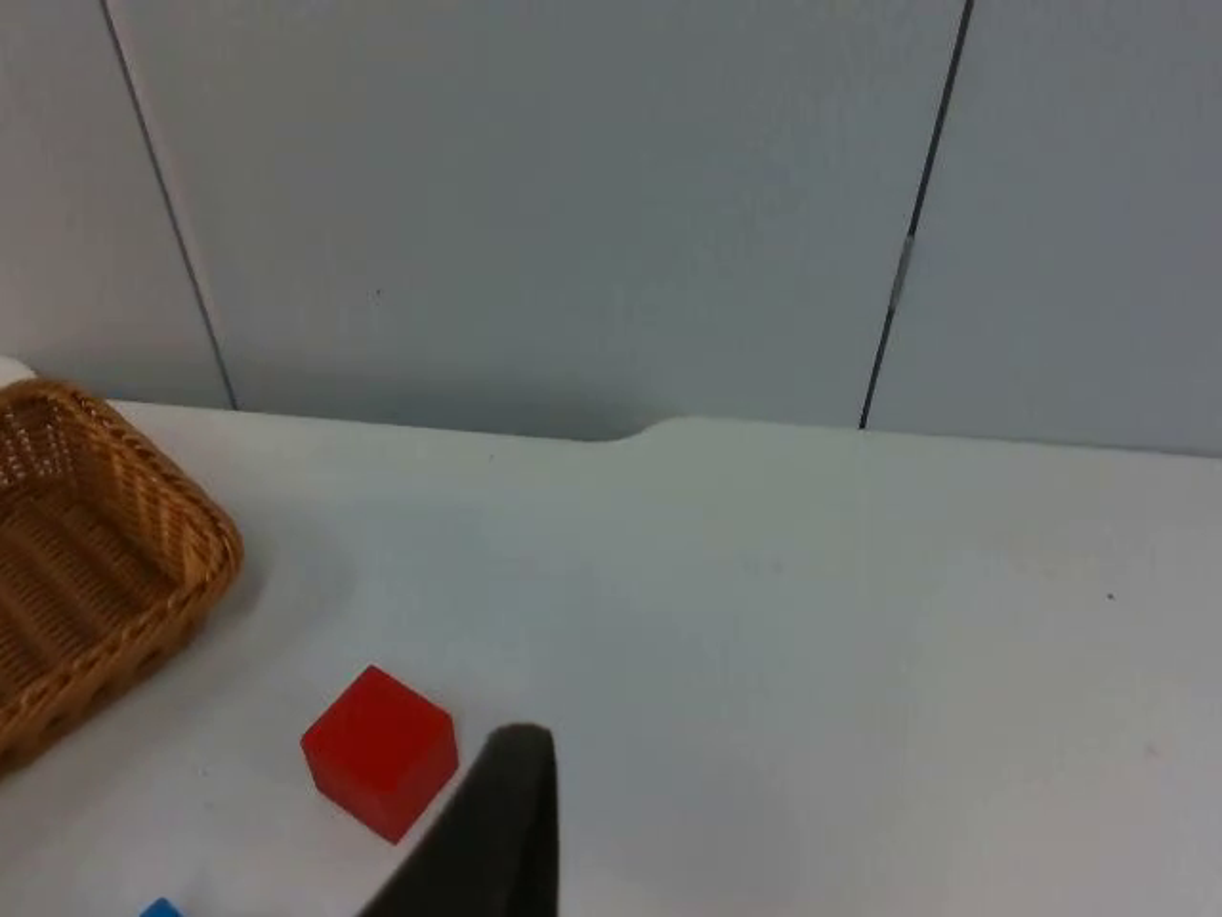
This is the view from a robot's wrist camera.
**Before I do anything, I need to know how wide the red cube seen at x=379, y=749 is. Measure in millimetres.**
64 millimetres.

